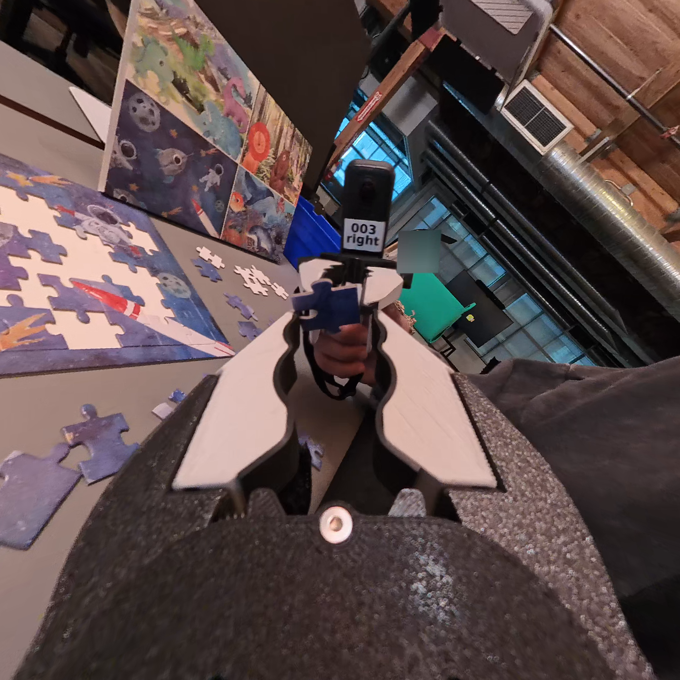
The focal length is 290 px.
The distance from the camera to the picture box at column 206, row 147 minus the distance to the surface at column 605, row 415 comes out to 9.8 centimeters.
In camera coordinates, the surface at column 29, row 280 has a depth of 17.8 centimeters.
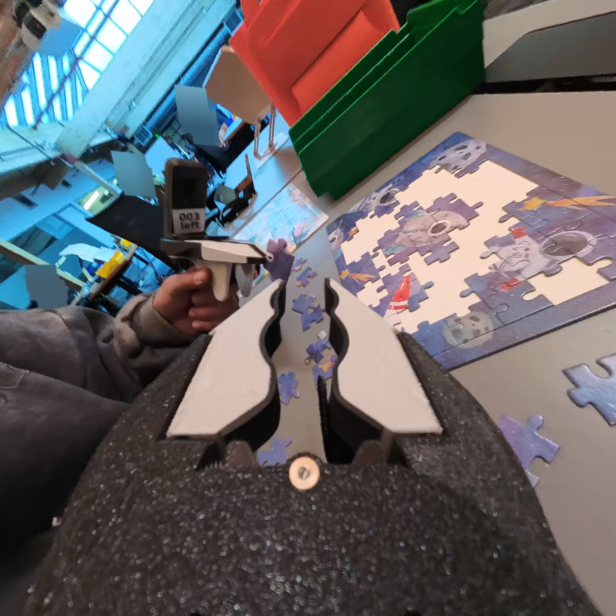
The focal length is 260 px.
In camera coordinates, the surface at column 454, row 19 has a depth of 31.4 centimeters.
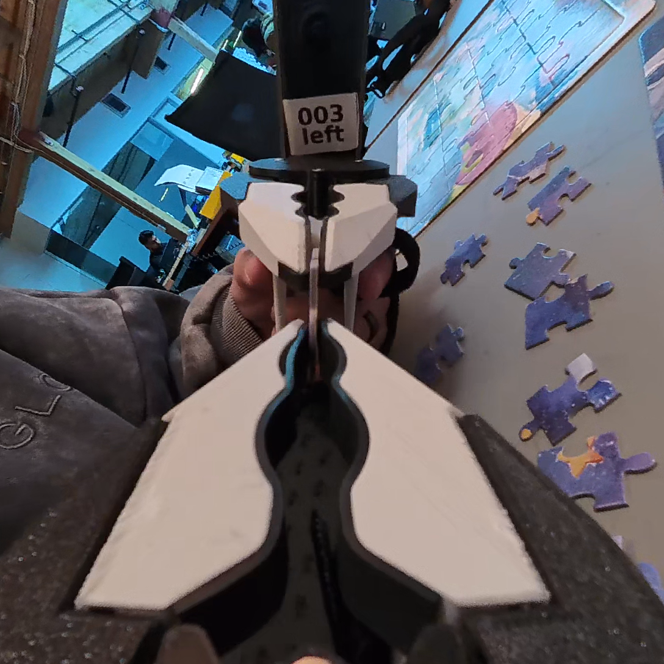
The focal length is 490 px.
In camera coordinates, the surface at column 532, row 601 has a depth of 6.2 centimeters.
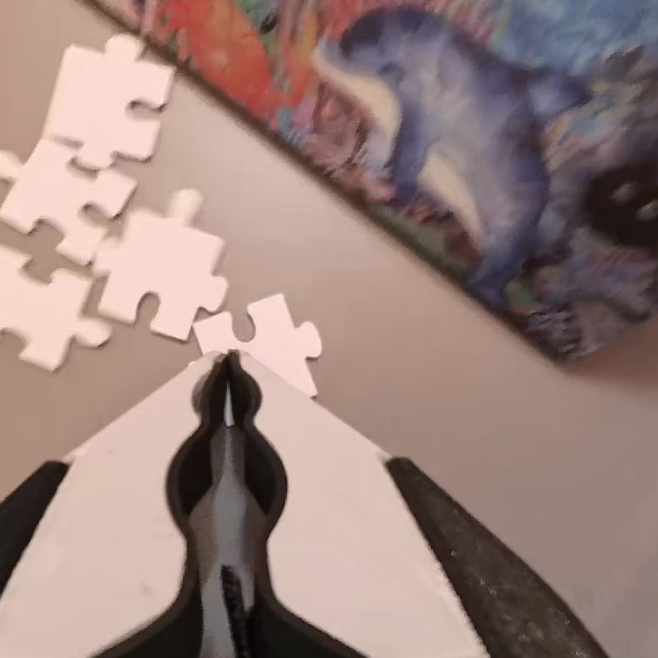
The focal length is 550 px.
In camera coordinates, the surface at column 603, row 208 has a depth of 13.8 centimeters.
